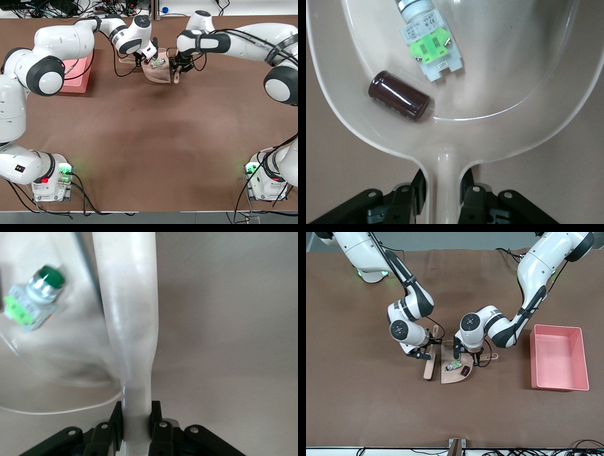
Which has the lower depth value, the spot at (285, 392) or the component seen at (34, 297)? The component seen at (34, 297).
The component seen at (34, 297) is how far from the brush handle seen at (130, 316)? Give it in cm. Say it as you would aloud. Eleven centimetres.
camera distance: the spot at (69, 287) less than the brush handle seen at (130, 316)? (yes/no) No.
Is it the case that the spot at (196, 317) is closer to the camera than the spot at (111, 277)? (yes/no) No.
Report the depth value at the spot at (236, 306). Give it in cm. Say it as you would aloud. Eighteen centimetres.
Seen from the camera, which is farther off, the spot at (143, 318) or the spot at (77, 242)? The spot at (77, 242).
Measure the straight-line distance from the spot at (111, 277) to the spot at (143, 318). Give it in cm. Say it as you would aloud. Four centimetres.
